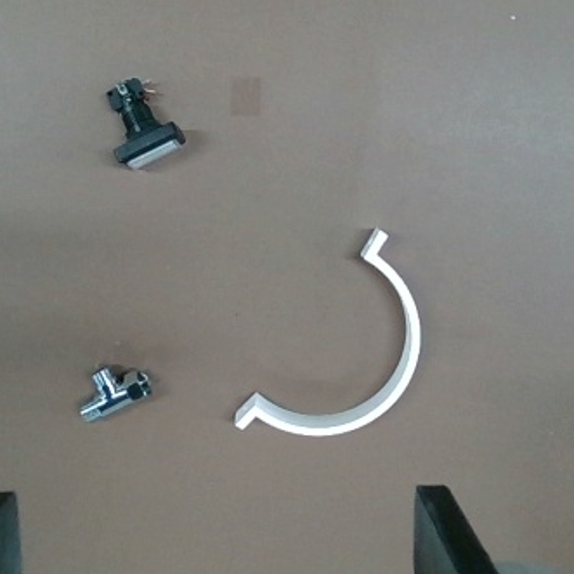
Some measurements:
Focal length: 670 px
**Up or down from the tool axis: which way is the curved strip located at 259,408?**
The gripper should go down.

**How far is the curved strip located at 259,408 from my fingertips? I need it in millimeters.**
The curved strip located at 259,408 is 382 millimeters away.

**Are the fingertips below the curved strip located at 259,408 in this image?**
Yes.

